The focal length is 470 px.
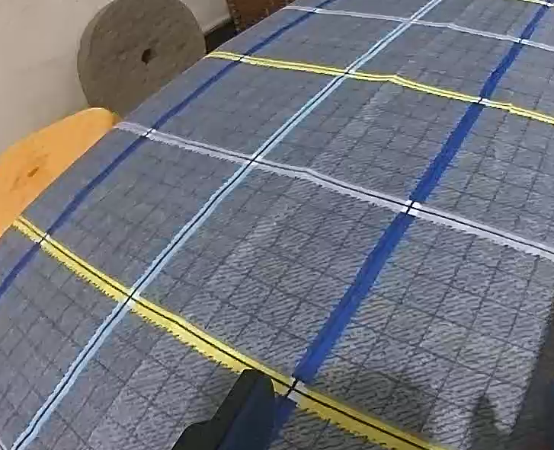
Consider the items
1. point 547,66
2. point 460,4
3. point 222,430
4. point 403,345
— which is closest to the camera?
point 222,430

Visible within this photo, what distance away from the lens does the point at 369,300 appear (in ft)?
0.648

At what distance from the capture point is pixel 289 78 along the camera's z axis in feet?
1.125

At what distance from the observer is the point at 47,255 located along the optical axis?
275mm

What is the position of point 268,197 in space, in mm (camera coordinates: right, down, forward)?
(-5, -15, 257)

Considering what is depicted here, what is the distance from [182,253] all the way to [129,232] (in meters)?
0.045

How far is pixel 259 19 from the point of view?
5.292ft

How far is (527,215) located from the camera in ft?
0.679

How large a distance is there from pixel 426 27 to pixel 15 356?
1.280 feet

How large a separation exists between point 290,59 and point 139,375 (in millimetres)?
269

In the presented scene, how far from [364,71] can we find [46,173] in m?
0.534

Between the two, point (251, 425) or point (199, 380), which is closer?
point (251, 425)

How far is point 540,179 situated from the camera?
221mm

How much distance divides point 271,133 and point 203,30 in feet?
5.070

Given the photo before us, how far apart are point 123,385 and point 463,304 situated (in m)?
0.157

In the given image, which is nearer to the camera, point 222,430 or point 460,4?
point 222,430

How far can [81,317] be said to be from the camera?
0.764 ft

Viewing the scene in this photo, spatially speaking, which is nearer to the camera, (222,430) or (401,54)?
(222,430)

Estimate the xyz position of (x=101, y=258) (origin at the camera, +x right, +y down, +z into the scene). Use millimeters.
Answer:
(-103, 18, 259)

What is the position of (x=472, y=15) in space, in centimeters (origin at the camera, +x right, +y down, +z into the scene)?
(16.7, -19.8, 37.3)

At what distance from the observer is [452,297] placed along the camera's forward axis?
188mm

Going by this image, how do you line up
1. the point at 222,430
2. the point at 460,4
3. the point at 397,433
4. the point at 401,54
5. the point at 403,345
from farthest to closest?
1. the point at 460,4
2. the point at 401,54
3. the point at 403,345
4. the point at 397,433
5. the point at 222,430

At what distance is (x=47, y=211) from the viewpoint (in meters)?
0.306
